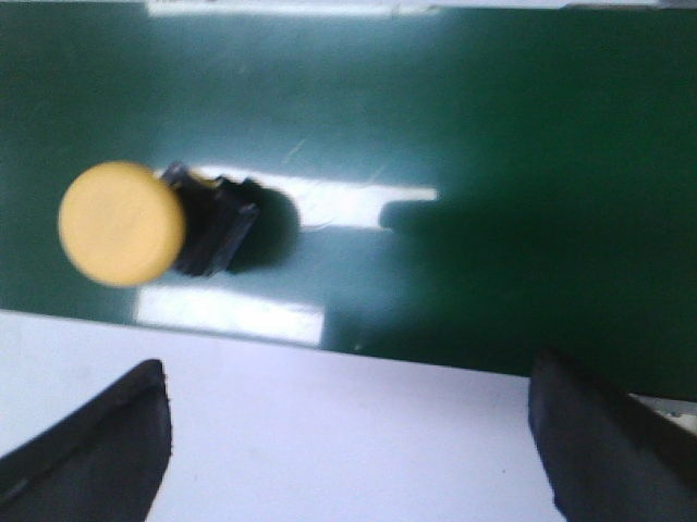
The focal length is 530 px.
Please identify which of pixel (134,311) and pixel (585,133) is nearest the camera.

pixel (585,133)

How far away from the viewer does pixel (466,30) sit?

0.212 metres

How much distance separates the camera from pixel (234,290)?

0.231 metres

